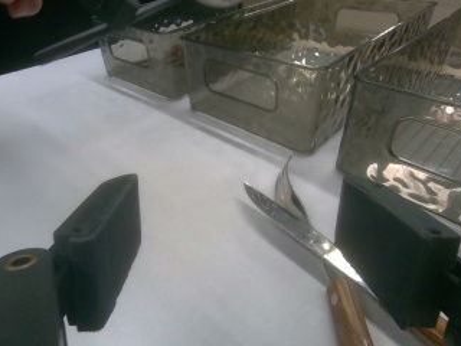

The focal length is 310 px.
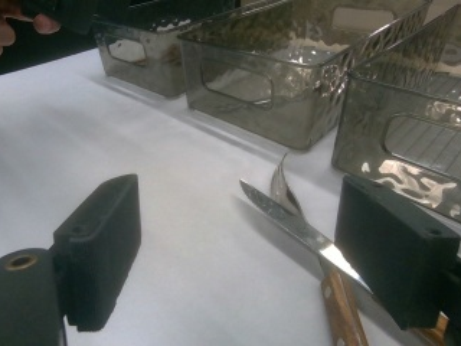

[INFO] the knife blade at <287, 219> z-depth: 19.9 centimetres
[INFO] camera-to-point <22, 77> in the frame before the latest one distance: 44.1 centimetres
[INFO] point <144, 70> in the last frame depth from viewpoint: 36.8 centimetres
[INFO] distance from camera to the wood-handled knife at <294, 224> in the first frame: 19.7 centimetres
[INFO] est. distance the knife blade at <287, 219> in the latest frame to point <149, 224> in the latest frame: 9.3 centimetres
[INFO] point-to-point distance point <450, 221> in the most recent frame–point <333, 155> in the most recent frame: 8.6 centimetres
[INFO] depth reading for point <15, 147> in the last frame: 29.5 centimetres
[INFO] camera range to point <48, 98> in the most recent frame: 38.2 centimetres
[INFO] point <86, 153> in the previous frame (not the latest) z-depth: 28.3 centimetres
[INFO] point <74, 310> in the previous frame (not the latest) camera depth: 6.5 centimetres
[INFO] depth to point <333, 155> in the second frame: 25.0 centimetres
